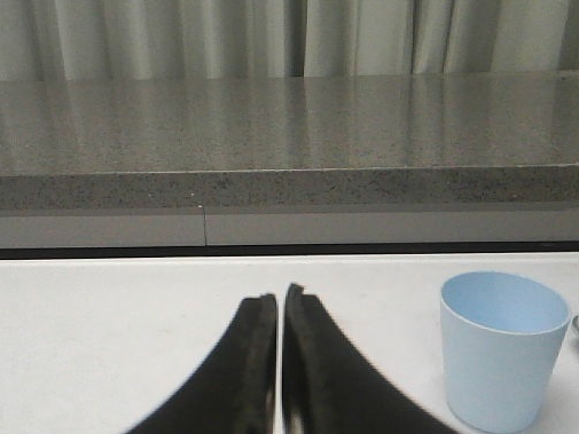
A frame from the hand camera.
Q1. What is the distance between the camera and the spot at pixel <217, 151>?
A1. The camera is 630mm from the spot at pixel <217, 151>.

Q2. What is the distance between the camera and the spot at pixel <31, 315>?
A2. The camera is 498mm from the spot at pixel <31, 315>.

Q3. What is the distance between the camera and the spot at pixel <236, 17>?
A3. The camera is 1144mm from the spot at pixel <236, 17>.

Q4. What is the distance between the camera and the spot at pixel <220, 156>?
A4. The camera is 611mm from the spot at pixel <220, 156>.

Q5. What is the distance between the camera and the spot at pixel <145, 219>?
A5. The camera is 593mm from the spot at pixel <145, 219>.

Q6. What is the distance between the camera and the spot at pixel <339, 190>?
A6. The camera is 567mm from the spot at pixel <339, 190>.

